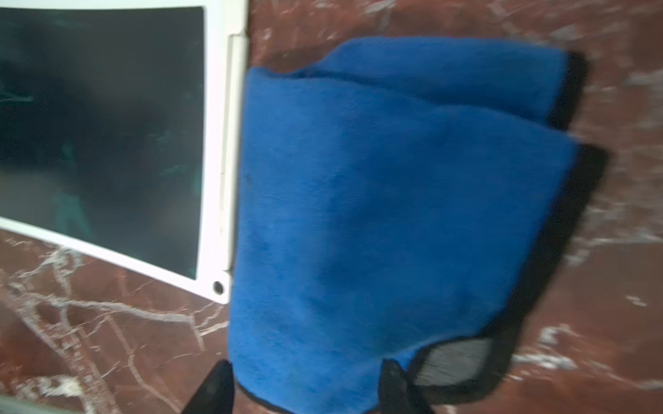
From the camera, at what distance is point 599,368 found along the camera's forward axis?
146 mm

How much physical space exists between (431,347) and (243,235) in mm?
98

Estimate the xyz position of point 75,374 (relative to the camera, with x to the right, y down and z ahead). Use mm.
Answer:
(-208, 127, 234)

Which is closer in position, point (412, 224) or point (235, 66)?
point (412, 224)

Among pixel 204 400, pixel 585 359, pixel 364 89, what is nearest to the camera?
pixel 204 400

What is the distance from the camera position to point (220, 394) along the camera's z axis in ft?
0.26

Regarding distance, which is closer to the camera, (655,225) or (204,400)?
(204,400)

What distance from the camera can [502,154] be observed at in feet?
0.36

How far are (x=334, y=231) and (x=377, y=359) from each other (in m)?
0.05

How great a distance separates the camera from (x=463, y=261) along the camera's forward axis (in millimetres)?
121

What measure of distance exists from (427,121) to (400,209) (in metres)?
0.03

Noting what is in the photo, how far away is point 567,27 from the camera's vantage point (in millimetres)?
123

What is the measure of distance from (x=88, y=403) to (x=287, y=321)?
227 millimetres

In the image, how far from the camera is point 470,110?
0.365 ft

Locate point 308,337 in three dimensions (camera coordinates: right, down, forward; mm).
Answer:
(-11, 53, 136)

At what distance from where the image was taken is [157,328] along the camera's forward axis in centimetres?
20.3

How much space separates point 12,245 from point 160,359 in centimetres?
15.2

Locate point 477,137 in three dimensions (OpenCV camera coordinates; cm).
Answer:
(5.0, -2.3, 11.2)

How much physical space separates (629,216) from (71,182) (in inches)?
11.80

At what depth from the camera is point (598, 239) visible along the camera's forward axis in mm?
136

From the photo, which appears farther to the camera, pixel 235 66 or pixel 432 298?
pixel 235 66

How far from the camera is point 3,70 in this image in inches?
7.45

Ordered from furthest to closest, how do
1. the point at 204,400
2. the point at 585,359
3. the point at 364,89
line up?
the point at 585,359, the point at 364,89, the point at 204,400
